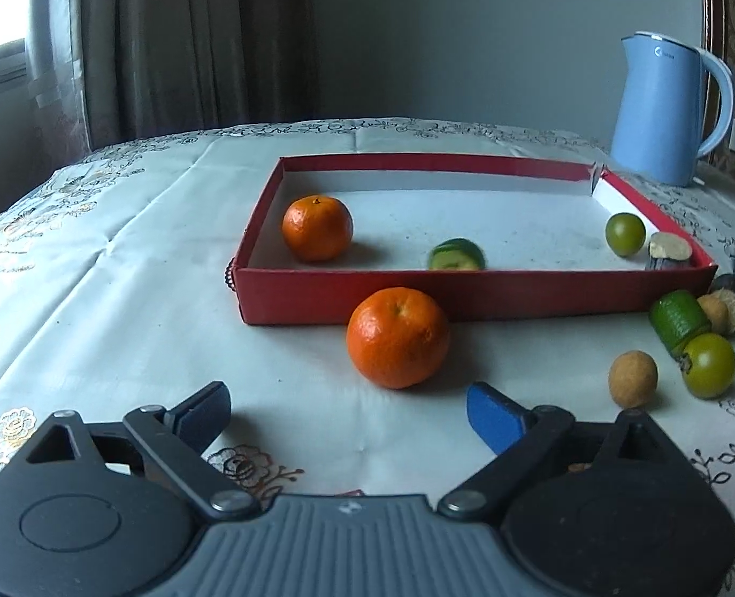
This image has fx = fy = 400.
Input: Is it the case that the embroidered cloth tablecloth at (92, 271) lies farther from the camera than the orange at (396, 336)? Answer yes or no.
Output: Yes
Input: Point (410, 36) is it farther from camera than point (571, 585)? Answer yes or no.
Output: Yes
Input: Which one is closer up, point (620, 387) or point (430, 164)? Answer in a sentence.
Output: Between point (620, 387) and point (430, 164), the one closer to the camera is point (620, 387).
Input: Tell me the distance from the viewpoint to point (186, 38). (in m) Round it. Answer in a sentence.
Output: The camera depth at point (186, 38) is 0.69 m.
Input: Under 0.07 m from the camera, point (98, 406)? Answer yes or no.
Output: No
